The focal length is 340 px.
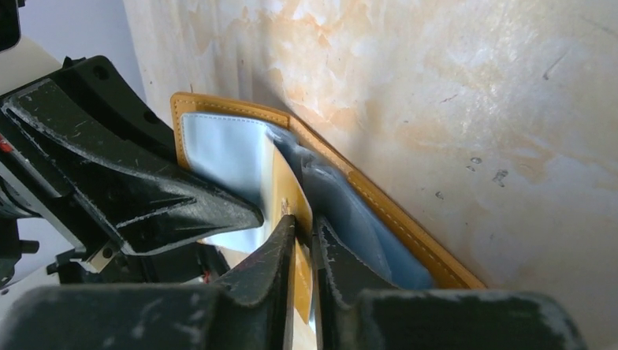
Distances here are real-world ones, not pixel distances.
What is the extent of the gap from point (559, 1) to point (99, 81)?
19.5 cm

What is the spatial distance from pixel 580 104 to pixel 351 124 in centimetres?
6.7

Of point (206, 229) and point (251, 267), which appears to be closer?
point (251, 267)

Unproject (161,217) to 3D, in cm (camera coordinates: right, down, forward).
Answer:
(-8.0, 2.3, 18.6)

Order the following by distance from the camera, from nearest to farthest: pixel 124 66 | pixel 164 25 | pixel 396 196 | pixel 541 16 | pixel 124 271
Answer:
pixel 541 16, pixel 396 196, pixel 164 25, pixel 124 271, pixel 124 66

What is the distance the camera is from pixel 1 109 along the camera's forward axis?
14.8cm

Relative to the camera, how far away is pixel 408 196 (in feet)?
0.338

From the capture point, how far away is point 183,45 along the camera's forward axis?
0.881 ft

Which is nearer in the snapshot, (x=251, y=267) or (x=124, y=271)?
(x=251, y=267)

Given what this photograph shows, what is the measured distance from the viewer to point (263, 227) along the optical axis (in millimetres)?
177

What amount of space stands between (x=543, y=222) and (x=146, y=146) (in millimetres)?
179

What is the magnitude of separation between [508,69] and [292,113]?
0.095 meters

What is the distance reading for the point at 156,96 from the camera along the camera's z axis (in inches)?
17.77

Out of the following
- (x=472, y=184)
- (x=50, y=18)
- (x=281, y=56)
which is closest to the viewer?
(x=472, y=184)

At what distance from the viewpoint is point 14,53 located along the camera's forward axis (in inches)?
6.68

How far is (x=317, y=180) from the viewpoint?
0.430ft

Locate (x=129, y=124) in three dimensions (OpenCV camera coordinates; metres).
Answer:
(-0.094, -0.027, 0.179)

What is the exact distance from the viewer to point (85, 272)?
363 mm

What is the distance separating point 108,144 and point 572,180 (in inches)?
6.94

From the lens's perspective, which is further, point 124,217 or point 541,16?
point 124,217

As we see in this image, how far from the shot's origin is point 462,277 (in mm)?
92

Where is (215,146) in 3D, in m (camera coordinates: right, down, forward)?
(-0.044, -0.014, 0.160)
